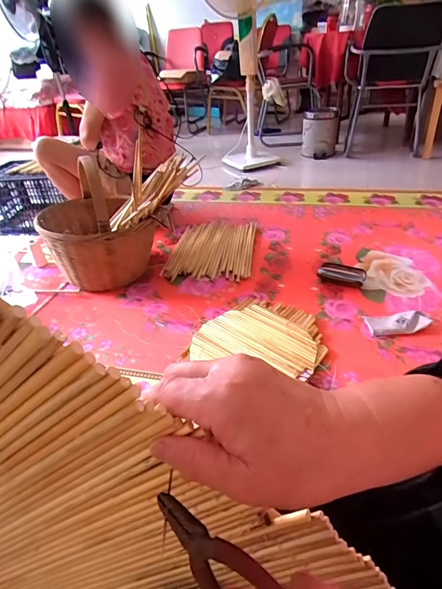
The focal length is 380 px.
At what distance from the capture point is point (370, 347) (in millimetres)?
1048

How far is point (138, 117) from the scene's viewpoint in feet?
4.850

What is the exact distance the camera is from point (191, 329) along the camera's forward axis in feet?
3.796

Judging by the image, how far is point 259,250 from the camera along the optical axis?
1.546 meters

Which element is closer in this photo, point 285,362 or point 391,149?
point 285,362

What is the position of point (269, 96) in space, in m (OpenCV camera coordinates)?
(0.323, -1.332, 2.522)

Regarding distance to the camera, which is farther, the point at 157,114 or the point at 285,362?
the point at 157,114

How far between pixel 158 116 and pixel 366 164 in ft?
4.564

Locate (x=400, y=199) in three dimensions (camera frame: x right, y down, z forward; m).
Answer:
(0.874, -0.462, 1.830)

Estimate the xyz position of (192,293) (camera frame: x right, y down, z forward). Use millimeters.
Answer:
(-100, -5, 1312)

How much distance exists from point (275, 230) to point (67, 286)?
2.929 feet

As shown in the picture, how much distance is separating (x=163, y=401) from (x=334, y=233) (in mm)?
1515

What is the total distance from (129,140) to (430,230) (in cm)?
129.5

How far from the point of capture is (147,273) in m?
1.410

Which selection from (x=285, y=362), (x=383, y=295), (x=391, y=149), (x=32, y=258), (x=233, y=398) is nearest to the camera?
(x=233, y=398)

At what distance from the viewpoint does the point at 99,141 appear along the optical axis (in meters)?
1.555

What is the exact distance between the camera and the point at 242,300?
126.2cm

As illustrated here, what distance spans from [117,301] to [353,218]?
42.67 inches

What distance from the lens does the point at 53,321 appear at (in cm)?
122.3

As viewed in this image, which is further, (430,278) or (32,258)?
(32,258)

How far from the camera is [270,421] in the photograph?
0.605 feet

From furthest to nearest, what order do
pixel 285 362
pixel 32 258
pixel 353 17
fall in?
pixel 353 17, pixel 32 258, pixel 285 362

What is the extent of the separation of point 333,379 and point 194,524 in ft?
2.716
